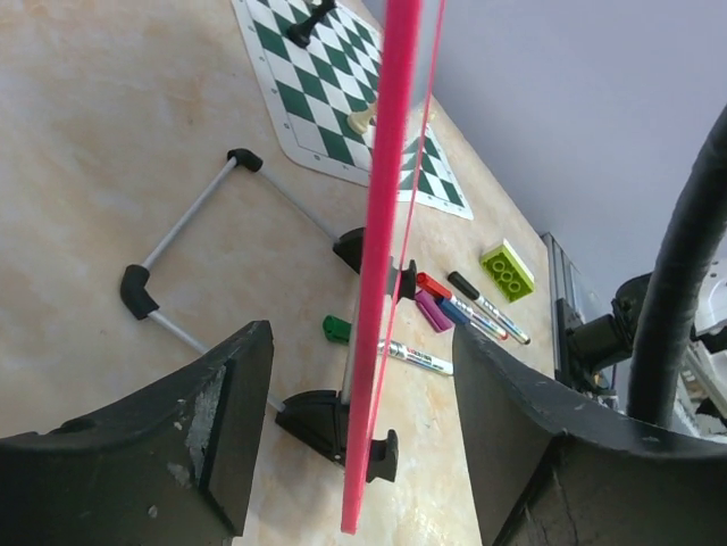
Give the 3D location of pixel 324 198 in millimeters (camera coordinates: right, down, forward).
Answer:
(-32, -59, 391)

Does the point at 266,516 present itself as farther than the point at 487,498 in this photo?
Yes

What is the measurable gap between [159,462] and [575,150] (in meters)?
0.894

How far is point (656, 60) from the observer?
2.430 feet

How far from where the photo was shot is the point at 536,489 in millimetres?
75

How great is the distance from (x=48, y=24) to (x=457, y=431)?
1.218ft

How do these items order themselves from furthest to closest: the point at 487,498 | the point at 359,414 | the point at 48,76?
the point at 48,76
the point at 359,414
the point at 487,498

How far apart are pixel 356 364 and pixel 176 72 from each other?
28.0 cm

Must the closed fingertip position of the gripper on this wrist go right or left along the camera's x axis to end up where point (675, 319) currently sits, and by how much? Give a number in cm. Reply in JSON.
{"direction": "right", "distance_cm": 5.8}

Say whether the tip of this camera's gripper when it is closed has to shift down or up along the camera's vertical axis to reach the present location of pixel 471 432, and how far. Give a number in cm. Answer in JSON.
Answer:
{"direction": "down", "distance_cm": 1.8}

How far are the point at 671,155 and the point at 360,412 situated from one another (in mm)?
854

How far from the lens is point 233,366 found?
10.7 centimetres

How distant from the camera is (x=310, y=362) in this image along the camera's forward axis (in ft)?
0.956

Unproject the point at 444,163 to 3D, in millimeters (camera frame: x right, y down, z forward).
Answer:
(108, -147, 661)

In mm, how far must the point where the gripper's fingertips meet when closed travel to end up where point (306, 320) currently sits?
161

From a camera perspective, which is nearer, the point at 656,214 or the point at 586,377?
the point at 586,377

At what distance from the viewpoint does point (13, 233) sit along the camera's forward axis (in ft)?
0.651

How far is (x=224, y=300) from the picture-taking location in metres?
0.265

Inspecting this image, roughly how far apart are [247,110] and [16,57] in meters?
0.155

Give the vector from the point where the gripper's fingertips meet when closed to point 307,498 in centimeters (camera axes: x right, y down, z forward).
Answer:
(-2.6, 9.3, 9.3)

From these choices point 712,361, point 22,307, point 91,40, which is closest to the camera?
point 22,307

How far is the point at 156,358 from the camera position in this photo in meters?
0.219

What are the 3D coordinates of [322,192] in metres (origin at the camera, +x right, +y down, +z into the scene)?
(-0.034, -0.064, 0.393)

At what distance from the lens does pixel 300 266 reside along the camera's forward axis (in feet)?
1.075

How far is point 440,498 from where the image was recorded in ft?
1.041

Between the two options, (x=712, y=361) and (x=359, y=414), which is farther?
(x=712, y=361)

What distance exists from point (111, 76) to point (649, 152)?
81.6 cm
